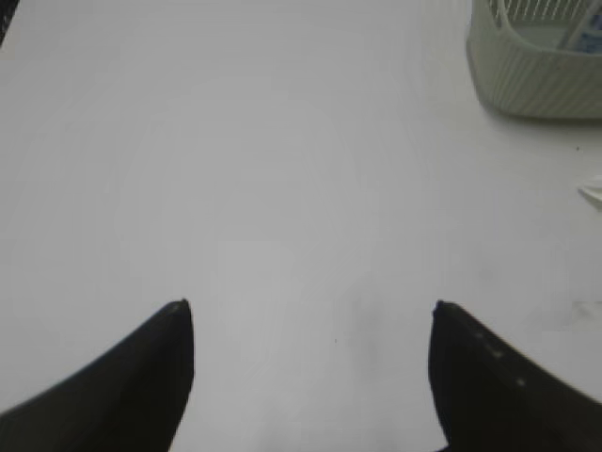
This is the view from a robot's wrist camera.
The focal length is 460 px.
[request] Compute the depth of the basket at [527, 79] in camera coordinates. (Unit: centimetres)
[reply] About 42.0 cm
[request] Checking: how far is point [256, 217] from my camera right now? (Unit: centimetres)
[reply] About 40.0 cm
[request] Between point [453, 250] and the basket at [527, 79], how far is it? (Unit: centimetres)
[reply] About 17.3 cm
[request] Say the depth of point [448, 374]. (Unit: centimetres)
[reply] About 10.6 cm
[request] What's the 3D distance point [417, 185] to point [174, 170]? (Unit: centimetres)
[reply] About 22.1 cm
[request] Estimate depth: point [174, 170]. (Unit: centimetres)
[reply] About 42.3 cm
[request] Any idea how far point [173, 405] is from point [256, 217]? (Unit: centimetres)
[reply] About 29.7 cm
